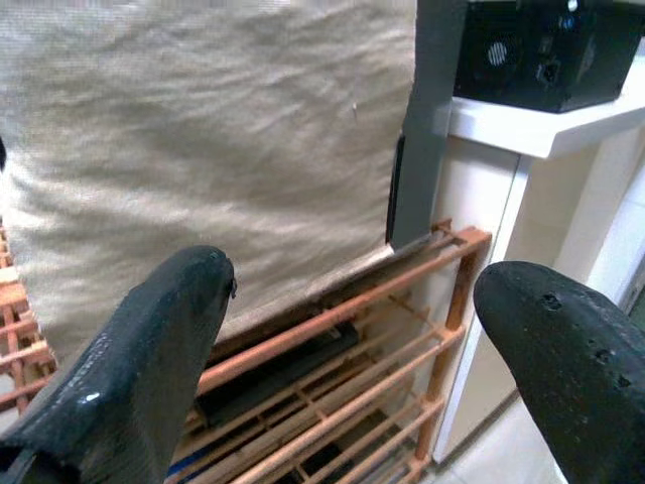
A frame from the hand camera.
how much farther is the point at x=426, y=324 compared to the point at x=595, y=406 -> 62.6 centimeters
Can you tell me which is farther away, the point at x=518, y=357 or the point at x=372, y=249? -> the point at x=372, y=249
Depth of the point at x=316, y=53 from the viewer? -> 29.2 centimeters
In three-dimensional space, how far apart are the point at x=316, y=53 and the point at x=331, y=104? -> 4.0 centimeters
